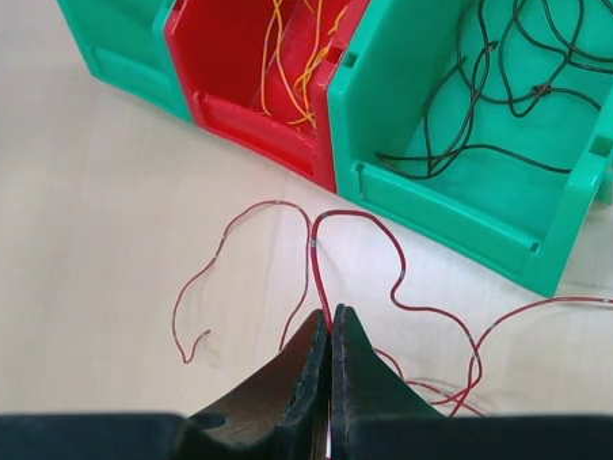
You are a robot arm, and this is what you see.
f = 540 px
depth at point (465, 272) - 275 mm
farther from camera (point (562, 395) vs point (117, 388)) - point (117, 388)
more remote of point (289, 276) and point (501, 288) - point (289, 276)
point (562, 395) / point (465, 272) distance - 76 mm
